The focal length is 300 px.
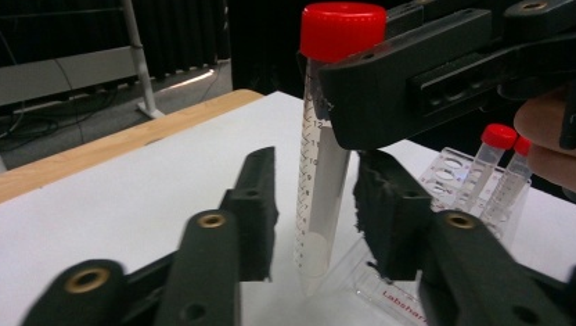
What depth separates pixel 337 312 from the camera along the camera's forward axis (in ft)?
0.776

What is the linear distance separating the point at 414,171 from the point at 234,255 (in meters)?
0.376

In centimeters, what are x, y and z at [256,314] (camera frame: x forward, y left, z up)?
(23.3, 2.4, -11.7)

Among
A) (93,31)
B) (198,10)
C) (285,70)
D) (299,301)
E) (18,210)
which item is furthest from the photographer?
(198,10)

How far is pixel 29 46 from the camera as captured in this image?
1499 mm

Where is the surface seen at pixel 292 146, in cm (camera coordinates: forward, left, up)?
(43.2, -0.7, 2.4)

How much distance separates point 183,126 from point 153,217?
0.229 metres

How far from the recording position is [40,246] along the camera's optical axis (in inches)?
10.77

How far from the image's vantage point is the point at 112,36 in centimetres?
182.6

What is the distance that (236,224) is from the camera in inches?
2.78

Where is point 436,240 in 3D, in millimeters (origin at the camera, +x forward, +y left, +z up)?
(66, -33, -17)

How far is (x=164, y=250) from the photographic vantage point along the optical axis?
276mm

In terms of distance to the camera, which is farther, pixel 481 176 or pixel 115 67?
pixel 115 67

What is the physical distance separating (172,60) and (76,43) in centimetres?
63.8

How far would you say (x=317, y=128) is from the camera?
0.097 metres

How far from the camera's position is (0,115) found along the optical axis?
1659 mm

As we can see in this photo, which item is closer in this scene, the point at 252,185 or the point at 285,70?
the point at 252,185

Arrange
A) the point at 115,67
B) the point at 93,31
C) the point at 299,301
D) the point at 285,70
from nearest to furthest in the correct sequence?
the point at 299,301 < the point at 285,70 < the point at 115,67 < the point at 93,31

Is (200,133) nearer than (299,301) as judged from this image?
No

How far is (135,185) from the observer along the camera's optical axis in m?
0.347

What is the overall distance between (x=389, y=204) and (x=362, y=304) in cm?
20.1

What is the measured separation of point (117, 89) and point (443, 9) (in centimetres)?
232.3

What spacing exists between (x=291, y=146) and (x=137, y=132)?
251 millimetres
